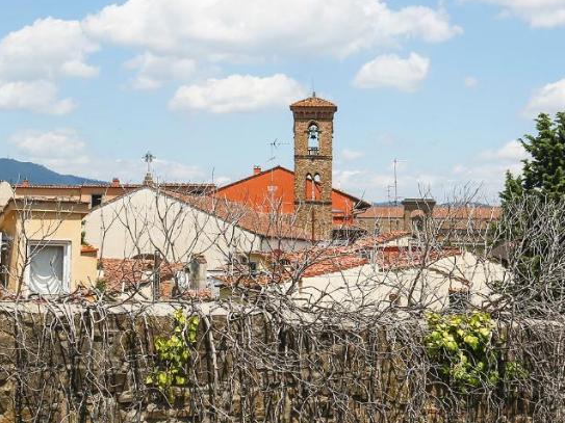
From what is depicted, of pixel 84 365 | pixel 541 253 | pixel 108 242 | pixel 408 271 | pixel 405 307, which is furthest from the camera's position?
pixel 108 242

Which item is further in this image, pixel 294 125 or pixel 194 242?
pixel 294 125

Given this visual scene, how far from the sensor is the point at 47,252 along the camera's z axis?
16299 millimetres

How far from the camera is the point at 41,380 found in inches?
214

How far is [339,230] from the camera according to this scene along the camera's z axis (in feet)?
34.1

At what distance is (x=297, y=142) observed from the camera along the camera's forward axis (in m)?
39.0

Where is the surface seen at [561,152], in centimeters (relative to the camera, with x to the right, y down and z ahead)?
(840, -184, 3184)

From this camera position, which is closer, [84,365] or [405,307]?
[84,365]

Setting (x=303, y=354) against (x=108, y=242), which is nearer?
(x=303, y=354)

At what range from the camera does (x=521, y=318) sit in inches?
271

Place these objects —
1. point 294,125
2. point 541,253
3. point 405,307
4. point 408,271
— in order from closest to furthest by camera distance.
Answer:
point 405,307
point 408,271
point 541,253
point 294,125

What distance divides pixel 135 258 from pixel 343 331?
1343 millimetres

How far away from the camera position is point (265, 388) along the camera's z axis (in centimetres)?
600

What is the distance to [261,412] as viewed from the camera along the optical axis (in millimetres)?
6000

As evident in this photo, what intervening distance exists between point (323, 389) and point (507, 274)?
305cm

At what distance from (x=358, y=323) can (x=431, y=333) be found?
54 centimetres

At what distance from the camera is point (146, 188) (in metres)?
24.6

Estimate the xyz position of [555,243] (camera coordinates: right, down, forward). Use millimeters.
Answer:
(2097, 240, 8185)

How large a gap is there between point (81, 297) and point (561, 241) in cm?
703

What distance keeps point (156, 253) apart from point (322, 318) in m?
1.08

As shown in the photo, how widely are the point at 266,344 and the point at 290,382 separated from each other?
28cm

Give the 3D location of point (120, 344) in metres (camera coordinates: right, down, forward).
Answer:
(-0.91, 0.74, 5.63)

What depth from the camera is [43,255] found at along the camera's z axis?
15.9m
